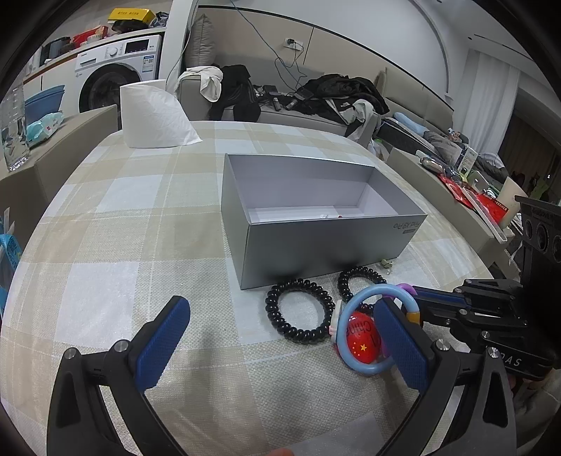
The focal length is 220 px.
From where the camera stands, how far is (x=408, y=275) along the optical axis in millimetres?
207

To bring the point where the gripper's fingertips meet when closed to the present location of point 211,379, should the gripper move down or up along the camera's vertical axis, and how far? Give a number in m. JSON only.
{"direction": "down", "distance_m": 0.048}

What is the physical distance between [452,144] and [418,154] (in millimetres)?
1439

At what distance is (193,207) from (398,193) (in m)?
0.225

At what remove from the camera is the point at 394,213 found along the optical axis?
223mm

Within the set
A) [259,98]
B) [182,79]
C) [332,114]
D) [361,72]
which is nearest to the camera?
[182,79]

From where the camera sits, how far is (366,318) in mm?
144

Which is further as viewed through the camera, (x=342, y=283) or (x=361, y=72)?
(x=361, y=72)

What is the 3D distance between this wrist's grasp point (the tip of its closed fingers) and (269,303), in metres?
0.019

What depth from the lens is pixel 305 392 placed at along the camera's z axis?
0.358ft

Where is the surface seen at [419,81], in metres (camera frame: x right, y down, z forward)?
(1.700, -1.946, 1.692)

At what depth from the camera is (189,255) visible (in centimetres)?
16.8

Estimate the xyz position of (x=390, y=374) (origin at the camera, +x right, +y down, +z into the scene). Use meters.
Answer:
(0.082, 0.101, 0.123)

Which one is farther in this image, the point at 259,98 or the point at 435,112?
the point at 435,112

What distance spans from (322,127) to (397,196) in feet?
4.056

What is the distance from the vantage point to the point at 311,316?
0.151 meters

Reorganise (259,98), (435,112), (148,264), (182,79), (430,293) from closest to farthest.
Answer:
1. (430,293)
2. (148,264)
3. (182,79)
4. (259,98)
5. (435,112)

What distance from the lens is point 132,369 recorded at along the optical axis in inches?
1.99

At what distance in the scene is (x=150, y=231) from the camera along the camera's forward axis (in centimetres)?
17.5

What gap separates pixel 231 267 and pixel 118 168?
248 millimetres

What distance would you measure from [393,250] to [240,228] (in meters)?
0.161

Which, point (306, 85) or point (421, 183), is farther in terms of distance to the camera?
point (306, 85)

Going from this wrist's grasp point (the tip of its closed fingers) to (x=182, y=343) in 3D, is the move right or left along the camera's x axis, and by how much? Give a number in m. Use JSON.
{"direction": "left", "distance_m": 0.062}

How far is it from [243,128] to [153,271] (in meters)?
0.418

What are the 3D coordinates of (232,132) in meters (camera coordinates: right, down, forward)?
(-0.103, -0.228, 0.413)

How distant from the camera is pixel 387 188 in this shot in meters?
0.228

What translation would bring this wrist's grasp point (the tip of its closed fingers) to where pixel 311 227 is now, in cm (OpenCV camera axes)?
(1.9, -4.2, 0.1)
